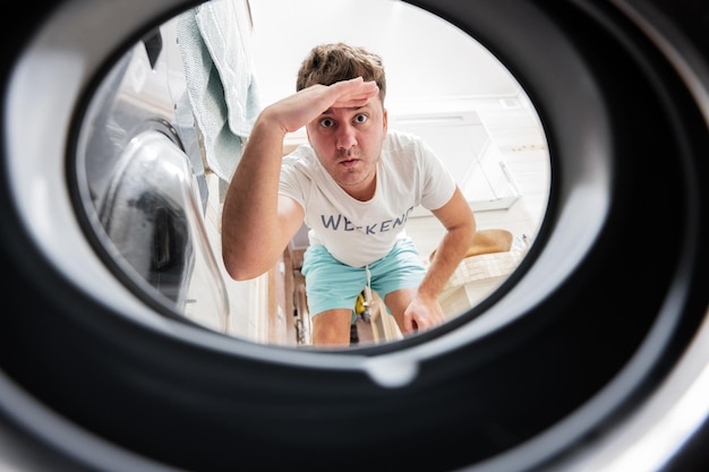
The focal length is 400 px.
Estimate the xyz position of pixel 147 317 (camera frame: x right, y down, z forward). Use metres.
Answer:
(-0.11, 0.04, 0.22)

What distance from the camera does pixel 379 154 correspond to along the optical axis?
1.10 metres

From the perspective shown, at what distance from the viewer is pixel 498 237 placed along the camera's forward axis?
190 cm

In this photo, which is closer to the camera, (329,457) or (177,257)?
(329,457)

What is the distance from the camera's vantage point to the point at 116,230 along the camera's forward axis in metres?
0.41

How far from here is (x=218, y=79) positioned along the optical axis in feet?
2.80

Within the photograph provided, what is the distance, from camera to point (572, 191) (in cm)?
29

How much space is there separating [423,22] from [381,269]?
1.29m

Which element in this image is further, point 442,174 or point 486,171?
point 486,171

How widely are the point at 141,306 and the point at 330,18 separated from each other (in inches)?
75.0

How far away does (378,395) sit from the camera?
0.74ft

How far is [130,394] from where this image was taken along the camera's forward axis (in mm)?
204

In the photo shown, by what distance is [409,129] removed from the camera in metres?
2.20

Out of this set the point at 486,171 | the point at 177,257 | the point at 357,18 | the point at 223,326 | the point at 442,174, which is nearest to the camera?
the point at 177,257

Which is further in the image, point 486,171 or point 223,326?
point 486,171

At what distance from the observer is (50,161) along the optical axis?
23 centimetres

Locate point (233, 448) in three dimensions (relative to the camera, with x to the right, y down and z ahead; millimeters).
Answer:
(-63, 111, 210)

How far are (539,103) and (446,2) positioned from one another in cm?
13

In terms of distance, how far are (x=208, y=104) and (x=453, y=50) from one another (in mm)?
1660

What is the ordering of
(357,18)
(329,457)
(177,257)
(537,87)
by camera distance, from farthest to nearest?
(357,18) → (177,257) → (537,87) → (329,457)

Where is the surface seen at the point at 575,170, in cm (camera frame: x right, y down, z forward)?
(16, -5, 29)

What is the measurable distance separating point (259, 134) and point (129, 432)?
627 millimetres

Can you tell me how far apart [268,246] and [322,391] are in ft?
2.14
